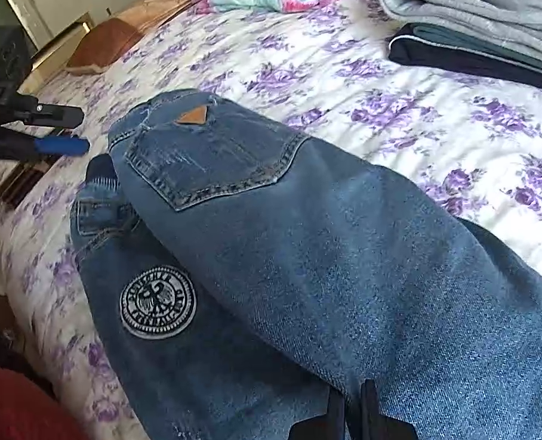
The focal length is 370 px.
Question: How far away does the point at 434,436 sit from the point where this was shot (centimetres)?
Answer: 10.5 cm

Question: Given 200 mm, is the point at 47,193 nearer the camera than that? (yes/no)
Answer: no

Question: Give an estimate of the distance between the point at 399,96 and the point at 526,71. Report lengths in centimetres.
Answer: 12.5 cm

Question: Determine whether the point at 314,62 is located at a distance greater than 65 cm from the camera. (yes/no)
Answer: no

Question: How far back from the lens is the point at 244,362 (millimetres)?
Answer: 161 mm

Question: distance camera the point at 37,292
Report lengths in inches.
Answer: 12.4 in

